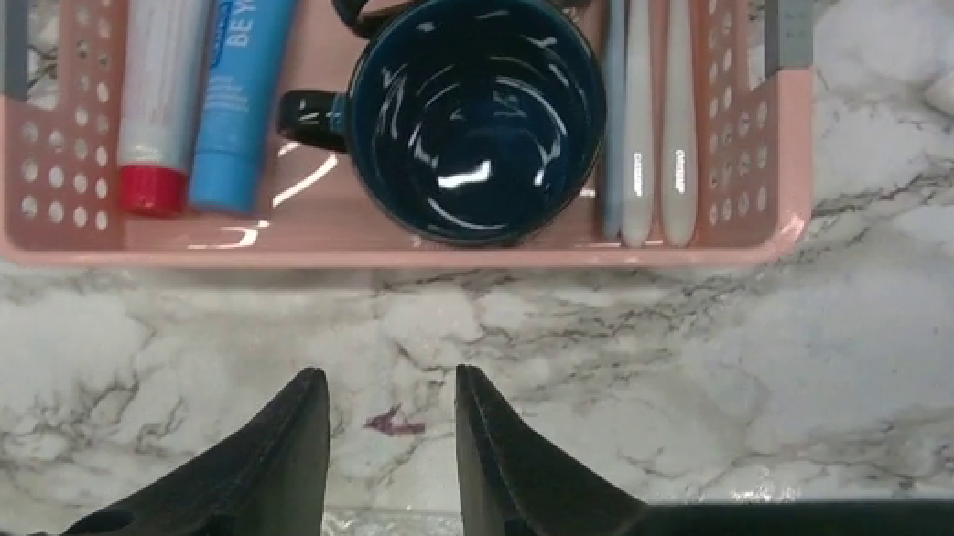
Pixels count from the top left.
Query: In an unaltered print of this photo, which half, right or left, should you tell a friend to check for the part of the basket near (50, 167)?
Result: left
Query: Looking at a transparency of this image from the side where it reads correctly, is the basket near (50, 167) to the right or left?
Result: left
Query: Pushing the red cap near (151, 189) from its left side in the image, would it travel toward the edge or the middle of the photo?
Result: the middle
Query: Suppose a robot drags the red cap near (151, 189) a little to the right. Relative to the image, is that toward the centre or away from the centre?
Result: toward the centre
